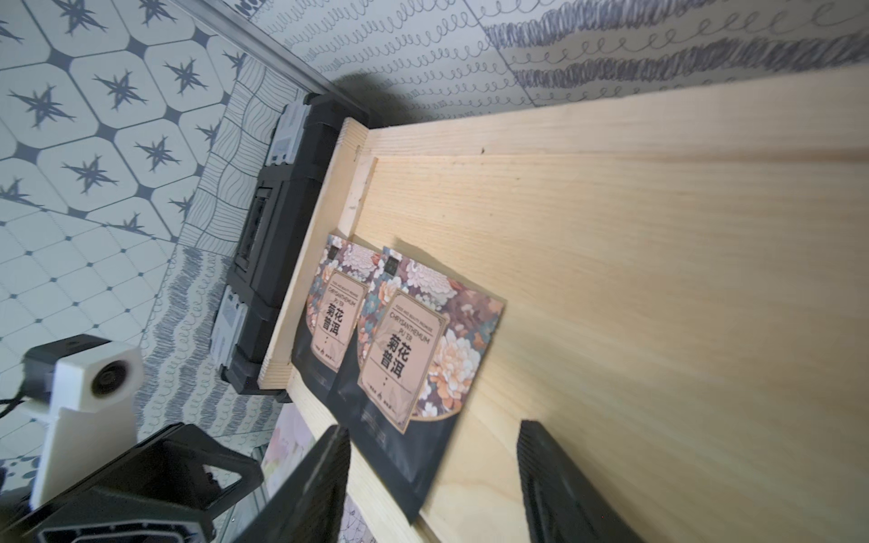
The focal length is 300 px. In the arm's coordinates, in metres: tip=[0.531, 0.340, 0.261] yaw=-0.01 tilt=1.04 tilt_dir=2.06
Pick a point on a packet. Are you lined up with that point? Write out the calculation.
Packet: pixel (427, 323)
Where the gripper would land, going straight down: (471, 433)
Gap right in the picture ~ -0.019 m
Gap up in the picture ~ 0.040 m
Picture right, in the arm's axes = (cos(yaw), sin(yaw)) = (cos(-0.01), sin(-0.01)) = (1.000, -0.010)
Picture up, in the arm's axes = (-sin(yaw), cos(yaw)) = (0.010, 1.000)
Move = gap right * picture right + gap up * picture up = -0.019 * (1.000, -0.010) + 0.040 * (0.010, 1.000) = (-0.019, 0.040) m
New position = tip + move = (0.531, 0.340) + (-0.019, 0.040) = (0.512, 0.380) m
Distance to move = sqrt((-0.019)**2 + 0.040**2) = 0.044 m
Lined up (within 0.02 m)? 0.044 >= 0.02, so no
